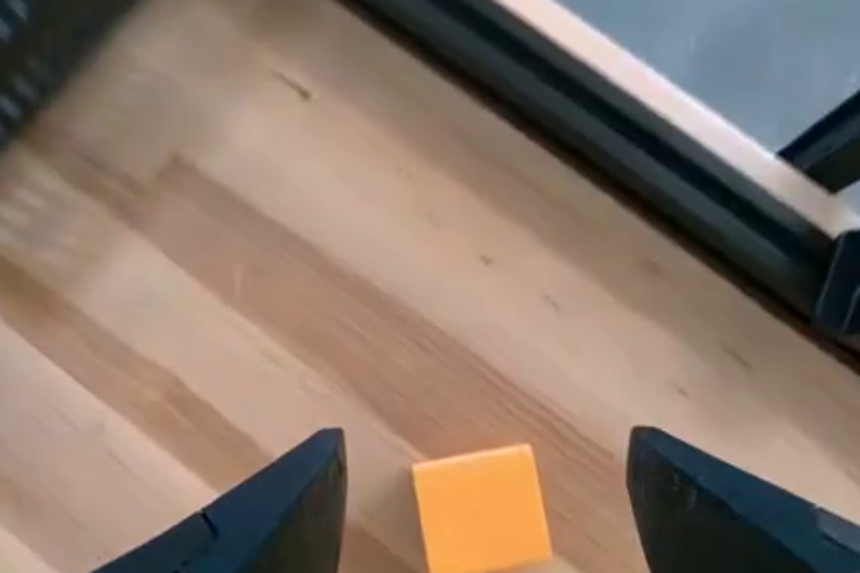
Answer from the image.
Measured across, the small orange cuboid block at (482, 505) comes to 30 millimetres.
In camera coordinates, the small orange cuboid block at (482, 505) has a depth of 159 millimetres.
